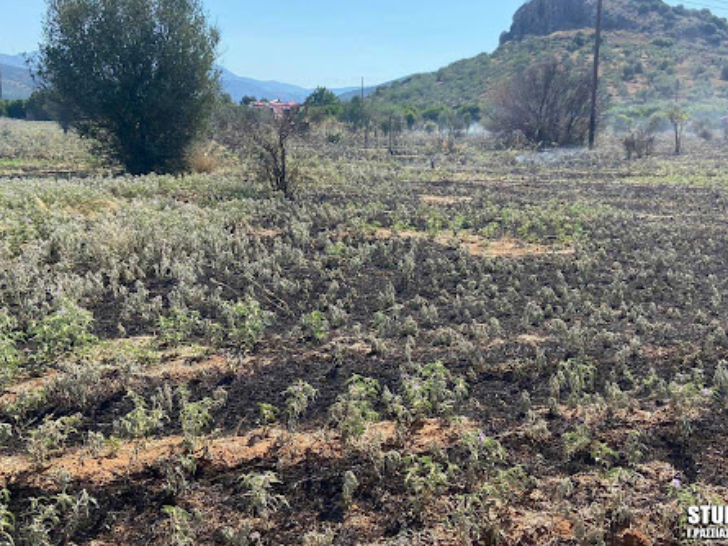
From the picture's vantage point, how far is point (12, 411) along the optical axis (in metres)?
4.64

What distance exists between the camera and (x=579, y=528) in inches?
139

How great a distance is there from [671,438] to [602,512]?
1.28 metres

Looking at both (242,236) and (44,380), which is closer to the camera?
(44,380)

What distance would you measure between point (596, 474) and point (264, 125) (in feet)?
47.1

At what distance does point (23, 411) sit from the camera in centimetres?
466

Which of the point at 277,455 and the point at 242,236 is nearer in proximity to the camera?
the point at 277,455

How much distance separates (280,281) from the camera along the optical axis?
8105 mm

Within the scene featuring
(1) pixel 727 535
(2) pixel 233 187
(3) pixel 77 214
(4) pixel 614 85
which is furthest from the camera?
(4) pixel 614 85

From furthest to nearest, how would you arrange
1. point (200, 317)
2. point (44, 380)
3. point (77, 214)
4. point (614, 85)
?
1. point (614, 85)
2. point (77, 214)
3. point (200, 317)
4. point (44, 380)

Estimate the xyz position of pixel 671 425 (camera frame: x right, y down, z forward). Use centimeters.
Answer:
(220, 109, 481)

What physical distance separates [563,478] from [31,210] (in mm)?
8808

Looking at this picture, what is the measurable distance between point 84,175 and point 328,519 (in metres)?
18.0

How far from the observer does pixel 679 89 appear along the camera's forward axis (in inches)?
2903

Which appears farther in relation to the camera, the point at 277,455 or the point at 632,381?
the point at 632,381

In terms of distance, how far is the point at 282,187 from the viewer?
16584 mm

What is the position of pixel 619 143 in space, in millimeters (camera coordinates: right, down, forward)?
(15134, -7728, 39488)

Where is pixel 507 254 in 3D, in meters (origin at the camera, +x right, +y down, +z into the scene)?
(2.28, -0.30, 10.56)

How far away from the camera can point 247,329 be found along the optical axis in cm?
631

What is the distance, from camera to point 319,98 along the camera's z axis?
162 feet

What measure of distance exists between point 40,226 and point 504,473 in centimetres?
800

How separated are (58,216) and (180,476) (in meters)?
7.20

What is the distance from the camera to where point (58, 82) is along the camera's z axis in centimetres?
1865
